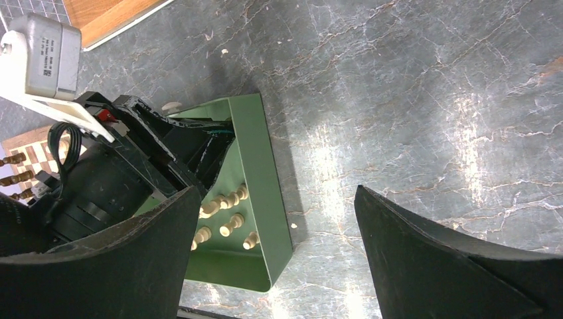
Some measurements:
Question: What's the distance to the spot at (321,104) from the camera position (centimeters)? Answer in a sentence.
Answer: The depth of the spot at (321,104) is 27.2 cm.

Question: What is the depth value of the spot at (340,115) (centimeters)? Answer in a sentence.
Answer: The picture puts the spot at (340,115) at a depth of 26.7 cm.

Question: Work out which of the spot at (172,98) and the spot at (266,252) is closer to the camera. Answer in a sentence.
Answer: Of the spot at (172,98) and the spot at (266,252), the one in front from the camera's view is the spot at (266,252).

